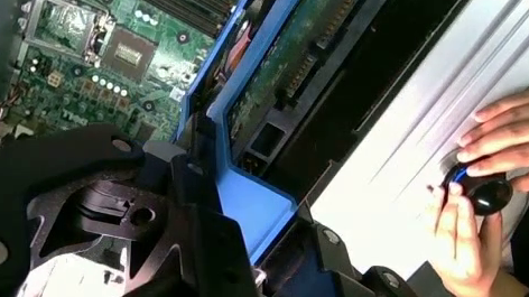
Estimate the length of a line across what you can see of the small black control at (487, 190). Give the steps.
Physical size ≈ 6.3 cm
Opposite edges: (454, 164), (505, 205)
Size in pixels = √((505 - 454)² + (205 - 164)²) = 65 px
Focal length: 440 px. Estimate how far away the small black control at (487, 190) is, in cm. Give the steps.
Depth = focal length × physical size / size in pixels = 440 × 6.3 / 65 = 42.6 cm
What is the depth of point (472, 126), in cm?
46.5
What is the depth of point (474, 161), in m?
0.453
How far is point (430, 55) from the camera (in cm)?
43.1
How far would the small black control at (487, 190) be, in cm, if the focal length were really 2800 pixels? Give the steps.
Depth = focal length × physical size / size in pixels = 2800 × 6.3 / 65 = 271.4 cm
